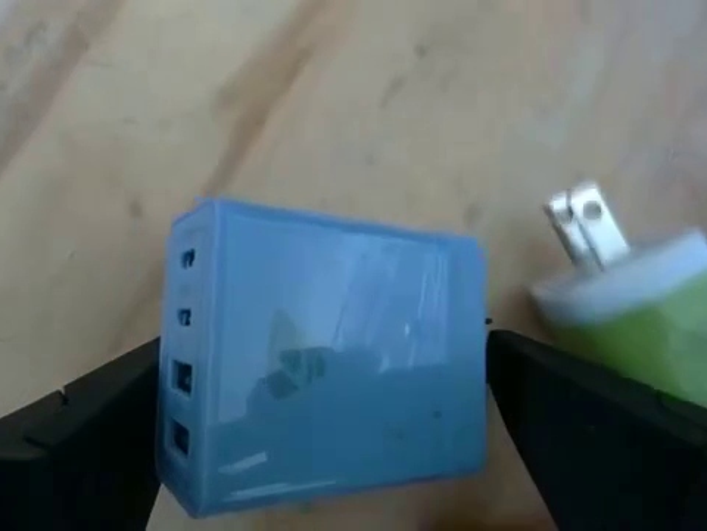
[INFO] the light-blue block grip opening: 58 mm
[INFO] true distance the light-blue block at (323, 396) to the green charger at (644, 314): 59 mm
